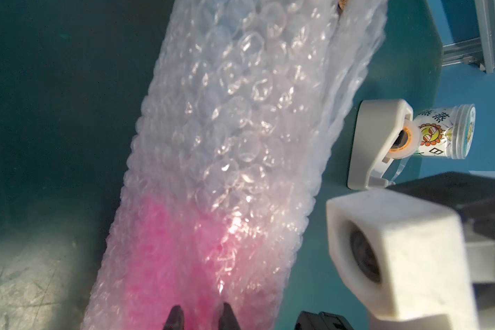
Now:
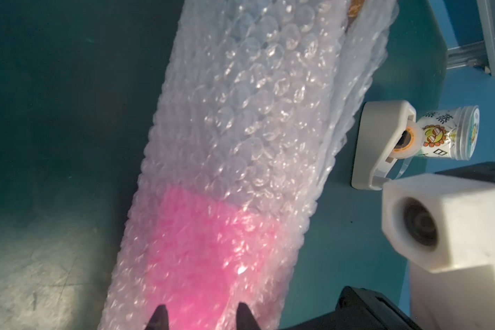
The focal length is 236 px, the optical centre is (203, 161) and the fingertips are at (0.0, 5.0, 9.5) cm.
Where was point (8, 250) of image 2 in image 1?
out of view
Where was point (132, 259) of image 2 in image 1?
[112, 278]
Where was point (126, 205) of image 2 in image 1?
[109, 217]
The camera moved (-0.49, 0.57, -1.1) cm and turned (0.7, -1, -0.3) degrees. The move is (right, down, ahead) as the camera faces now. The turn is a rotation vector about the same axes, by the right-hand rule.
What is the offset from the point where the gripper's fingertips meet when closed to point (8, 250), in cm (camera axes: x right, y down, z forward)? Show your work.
Same point in image 1: out of view, so can't triangulate
Depth ≈ 12.6 cm
Right of the camera ≈ -10.5 cm
Down from the camera ≈ 4.4 cm
Offset = (right, down, depth) − fingertips = (-10.5, 4.4, 12.6) − (0.0, 5.0, 9.5) = (-10.5, -0.6, 3.1) cm
Would the fingertips close on that exact spot? no
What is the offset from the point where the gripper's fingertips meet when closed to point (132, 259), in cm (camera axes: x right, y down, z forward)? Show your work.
Same point in image 1: (112, 278)
Lens distortion: small
With the camera's turn undone = (112, 278) rotated by (-0.7, 1, 0.3) degrees = (116, 280)
Shift in y = 280 − 259 = 21 px
Pixels from centre = 280 − 161 = 119 px
Depth = (focal length × move down − pixels from centre × move ahead) / shift = (236 × 0.57 − 119 × (-1.1)) / 21 = (134.52 − (-130.9)) / 21 = 265.42 / 21 = 12.6 cm
Right of the camera ≈ -3.8 cm
Down from the camera ≈ 4.9 cm
Offset = (right, down, depth) − fingertips = (-3.8, 4.9, 12.6) − (0.0, 5.0, 9.5) = (-3.8, -0.1, 3.1) cm
Would the fingertips close on that exact spot? no
